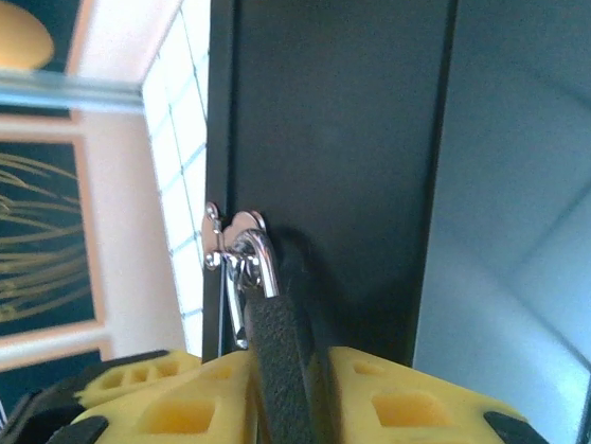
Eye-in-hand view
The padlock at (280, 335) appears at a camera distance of 7.5 centimetres.
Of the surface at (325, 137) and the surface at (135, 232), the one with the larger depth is the surface at (135, 232).
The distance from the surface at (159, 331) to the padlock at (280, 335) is 66.9 centimetres.
